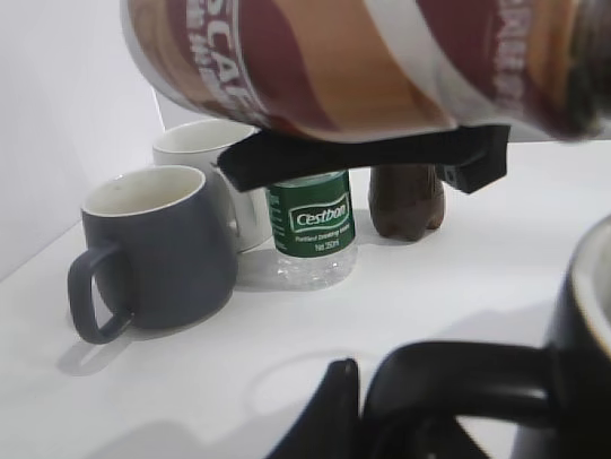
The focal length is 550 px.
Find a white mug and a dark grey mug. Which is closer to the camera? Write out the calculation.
White mug: at (194, 144), depth: about 44.0 cm
Dark grey mug: at (159, 257), depth: about 33.6 cm
Compare the depths: 33.6 < 44.0
Closer to the camera: dark grey mug
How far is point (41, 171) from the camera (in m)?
0.484
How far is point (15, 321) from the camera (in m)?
0.388
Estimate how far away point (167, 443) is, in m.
0.280
